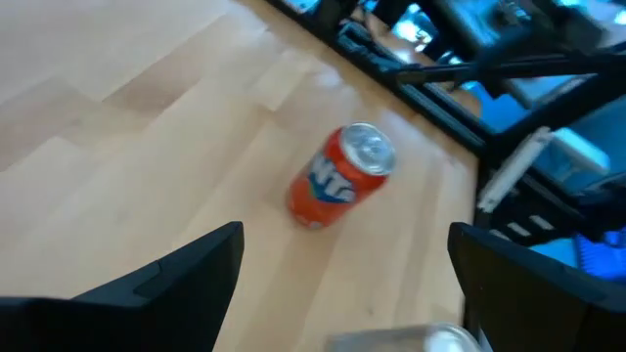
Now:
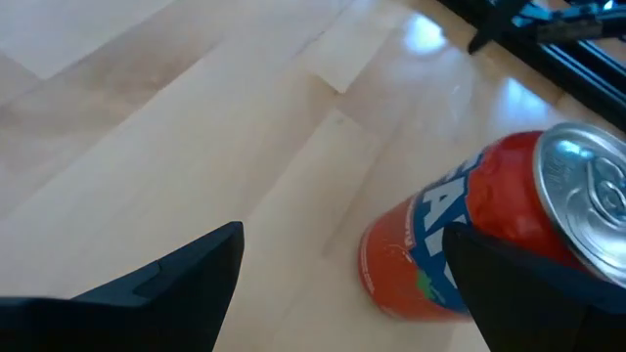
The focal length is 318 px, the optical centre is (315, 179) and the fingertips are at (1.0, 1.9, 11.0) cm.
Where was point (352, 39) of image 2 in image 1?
[281, 79]
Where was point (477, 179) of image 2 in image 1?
[329, 151]
